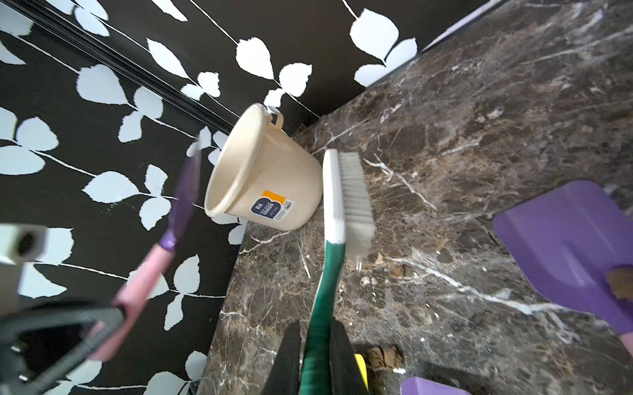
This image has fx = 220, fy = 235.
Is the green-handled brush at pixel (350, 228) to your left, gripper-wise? Nope.
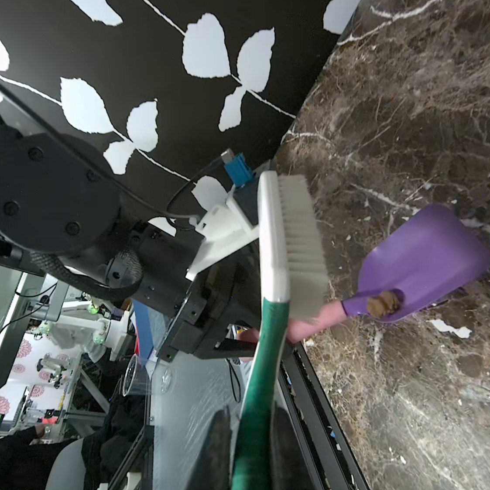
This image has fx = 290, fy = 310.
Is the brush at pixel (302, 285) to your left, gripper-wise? Nope.
